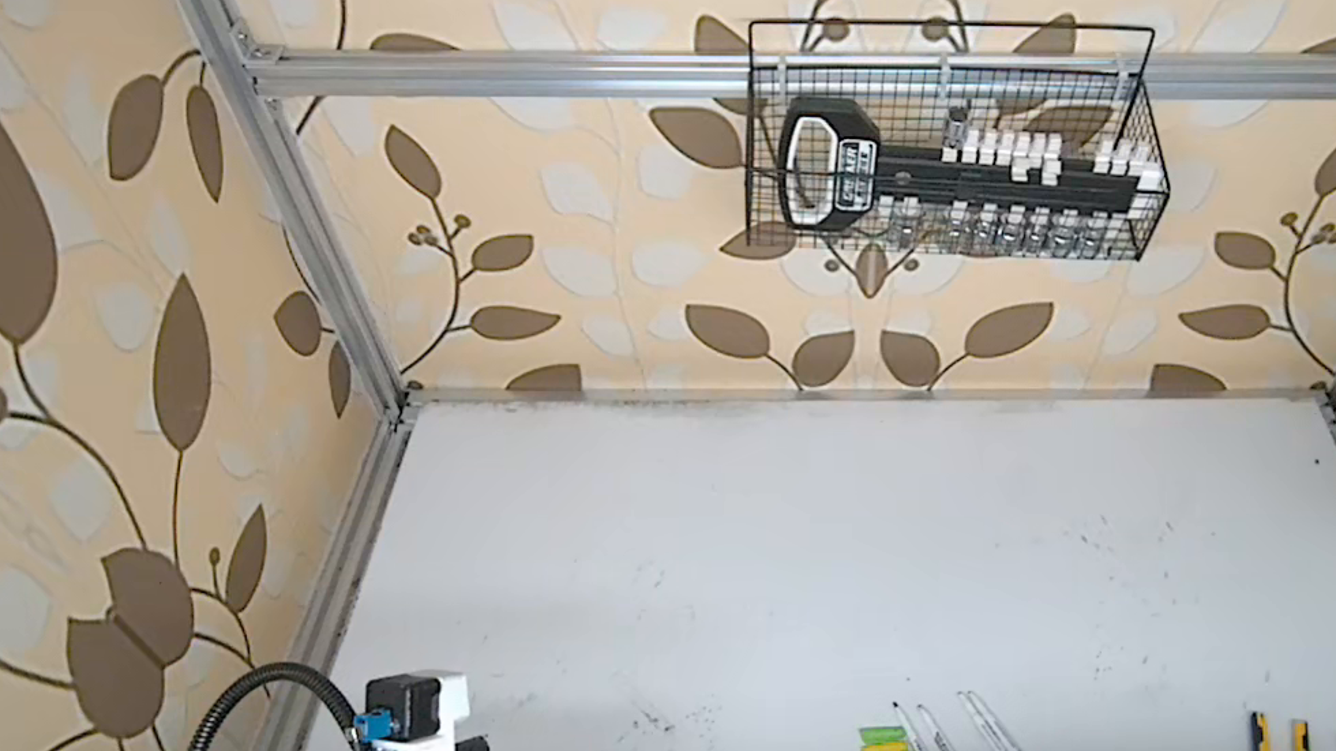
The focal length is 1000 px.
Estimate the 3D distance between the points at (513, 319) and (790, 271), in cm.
34.0
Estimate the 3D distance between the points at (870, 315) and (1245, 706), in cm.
58.8
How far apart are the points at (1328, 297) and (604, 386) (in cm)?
87.5
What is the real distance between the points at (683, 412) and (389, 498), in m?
0.36
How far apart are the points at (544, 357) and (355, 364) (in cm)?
22.8
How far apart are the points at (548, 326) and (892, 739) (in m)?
0.64
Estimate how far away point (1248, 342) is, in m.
1.21
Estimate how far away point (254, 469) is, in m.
1.00
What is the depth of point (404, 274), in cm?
116.1
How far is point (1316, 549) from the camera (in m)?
1.09
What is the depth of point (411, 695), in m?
0.53
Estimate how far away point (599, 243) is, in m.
1.11
